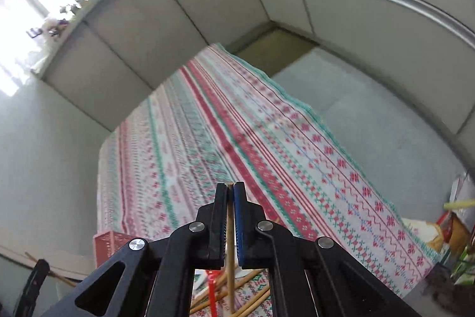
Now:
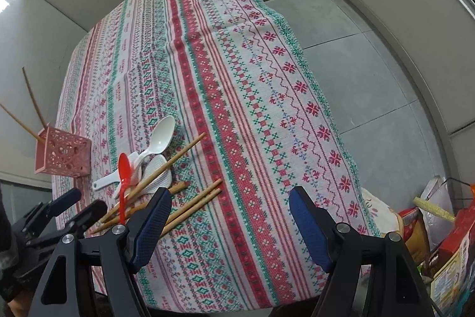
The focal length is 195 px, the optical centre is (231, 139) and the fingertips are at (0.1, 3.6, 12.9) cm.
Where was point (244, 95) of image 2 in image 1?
[301, 182]
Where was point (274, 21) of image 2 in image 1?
[304, 111]
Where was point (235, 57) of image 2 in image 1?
[283, 152]
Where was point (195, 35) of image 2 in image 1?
[240, 137]
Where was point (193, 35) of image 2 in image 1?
[239, 137]
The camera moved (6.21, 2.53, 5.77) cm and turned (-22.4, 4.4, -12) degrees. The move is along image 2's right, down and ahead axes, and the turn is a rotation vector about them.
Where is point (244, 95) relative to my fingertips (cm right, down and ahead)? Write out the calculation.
Same point in image 1: (301, 182)
Lens distortion: too large to triangulate
Depth by eye ≈ 22.7 cm
Right of the camera = (x - centre x) · depth / focal length = (244 - 231) · 22.7 / 195 = 1.5 cm
Down from the camera = (y - centre y) · depth / focal length = (95 - 139) · 22.7 / 195 = -5.1 cm
From the fingertips = (right, down, depth) - fingertips = (1.5, -5.1, 22.7) - (0.1, 3.6, 12.9) = (1.4, -8.7, 9.8) cm
Between the fingers? no
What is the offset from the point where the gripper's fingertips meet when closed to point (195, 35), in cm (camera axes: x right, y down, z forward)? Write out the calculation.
Same point in image 1: (240, 137)
Lens distortion: too large to triangulate
Depth by eye ≈ 27.1 cm
Right of the camera ≈ -5.7 cm
Down from the camera ≈ -16.2 cm
From the fingertips = (right, down, depth) - fingertips = (-5.7, -16.2, 27.1) - (0.1, 3.6, 12.9) = (-5.8, -19.8, 14.2) cm
Between the fingers? no
